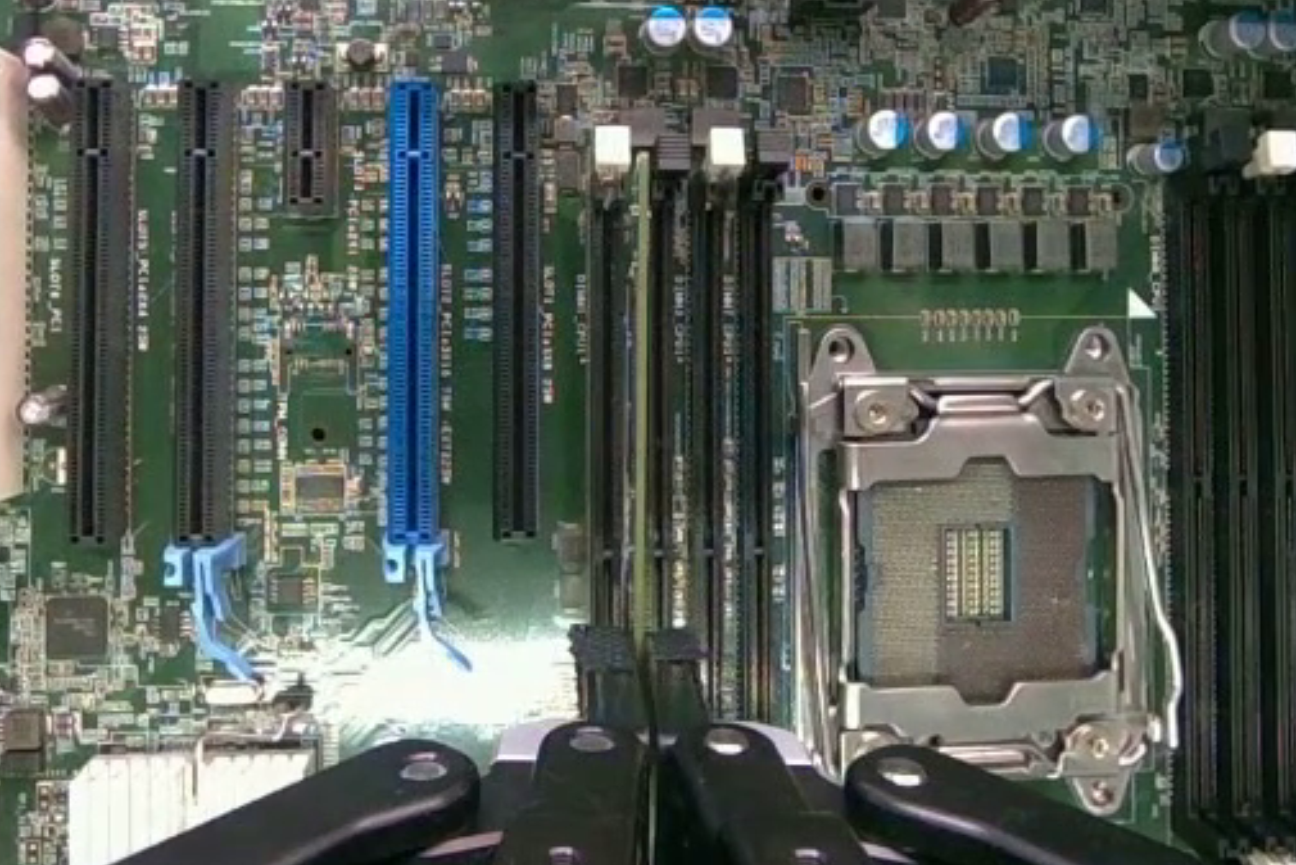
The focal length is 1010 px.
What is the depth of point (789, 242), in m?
0.213
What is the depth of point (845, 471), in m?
0.205
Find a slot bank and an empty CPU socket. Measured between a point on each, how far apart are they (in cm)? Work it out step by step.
Slot bank: at (740, 401), depth ≈ 20.9 cm
Empty CPU socket: at (979, 558), depth ≈ 21.1 cm
Gap across the image ≈ 6.1 cm
Depth gap = 21.1 − 20.9 = 0.2 cm
Total distance = √(gap across the image² + depth gap²) = √(6.1² + 0.2²) = 6.1 cm
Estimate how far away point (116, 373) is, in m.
0.199
